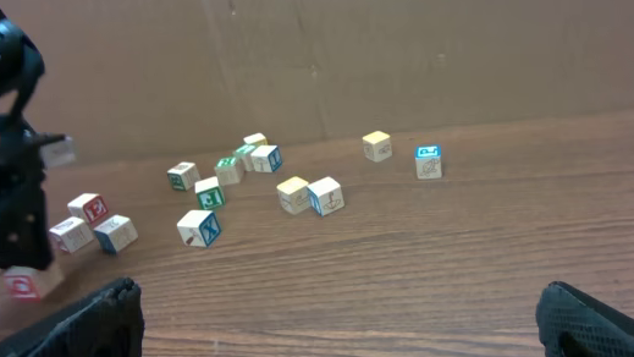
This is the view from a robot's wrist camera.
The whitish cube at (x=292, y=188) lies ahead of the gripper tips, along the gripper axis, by 13 in.
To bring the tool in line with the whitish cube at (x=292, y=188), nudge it left.
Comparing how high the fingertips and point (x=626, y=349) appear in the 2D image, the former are higher.
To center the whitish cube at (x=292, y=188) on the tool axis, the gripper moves 3 in to the left and 6 in down.
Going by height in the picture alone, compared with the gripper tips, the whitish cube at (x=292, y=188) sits higher.
